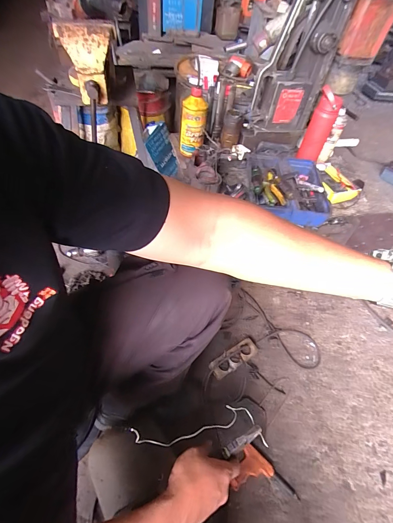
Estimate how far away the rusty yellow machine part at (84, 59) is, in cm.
72.6
